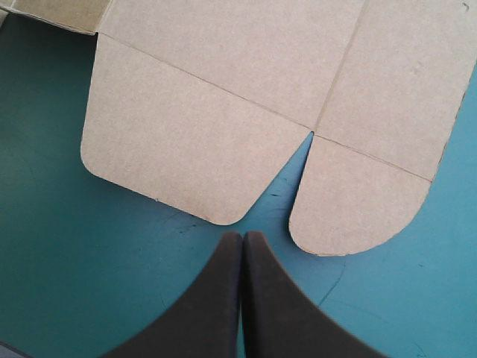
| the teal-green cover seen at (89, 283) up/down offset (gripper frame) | 4.5 inches down |
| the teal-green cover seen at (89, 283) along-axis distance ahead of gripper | 5.1 inches |
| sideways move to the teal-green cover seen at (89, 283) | 4.5 inches to the left |
